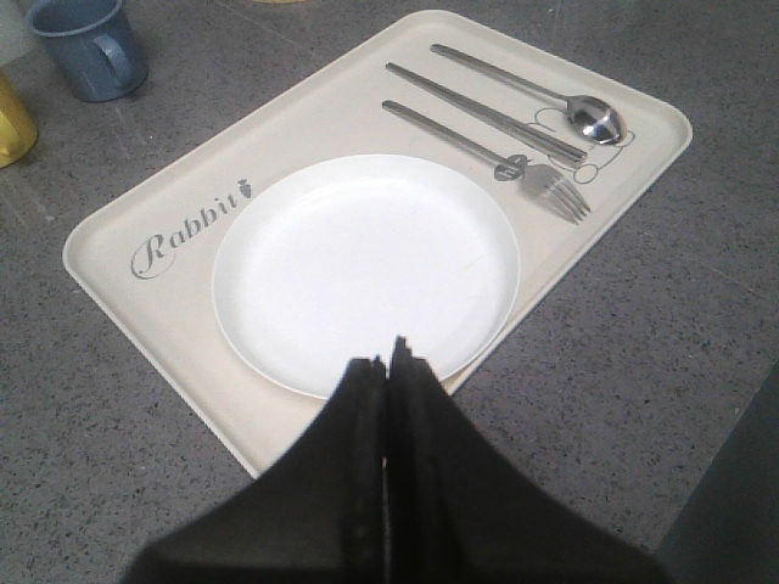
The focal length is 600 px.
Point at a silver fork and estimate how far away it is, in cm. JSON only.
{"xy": [544, 181], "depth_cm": 41.5}
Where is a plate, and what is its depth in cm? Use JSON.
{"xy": [363, 250], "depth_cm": 38.4}
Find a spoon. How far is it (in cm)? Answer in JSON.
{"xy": [597, 121], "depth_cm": 43.9}
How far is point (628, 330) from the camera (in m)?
0.34
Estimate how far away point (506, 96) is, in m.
0.47
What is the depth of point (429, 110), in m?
0.47
